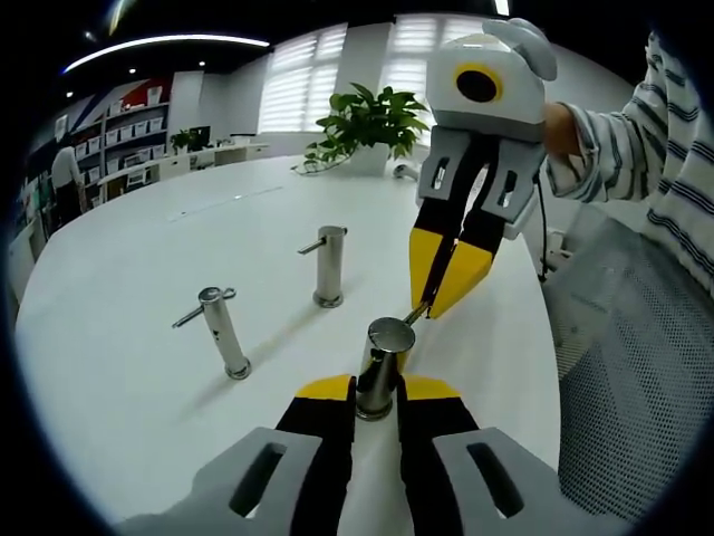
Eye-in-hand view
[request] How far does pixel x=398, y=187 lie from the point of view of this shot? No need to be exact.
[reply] 70 cm
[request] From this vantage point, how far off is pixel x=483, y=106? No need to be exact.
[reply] 10 cm
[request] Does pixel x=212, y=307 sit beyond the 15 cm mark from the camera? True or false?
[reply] False
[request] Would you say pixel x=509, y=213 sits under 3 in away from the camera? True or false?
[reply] False
